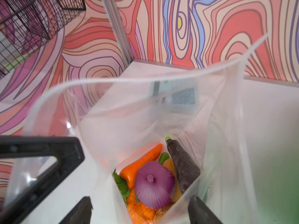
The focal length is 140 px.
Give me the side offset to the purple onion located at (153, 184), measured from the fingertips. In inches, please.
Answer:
Right 1.0 in
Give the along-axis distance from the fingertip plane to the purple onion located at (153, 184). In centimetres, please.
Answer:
Approx. 10.1 cm
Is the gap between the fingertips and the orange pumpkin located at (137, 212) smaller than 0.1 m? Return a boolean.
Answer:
False
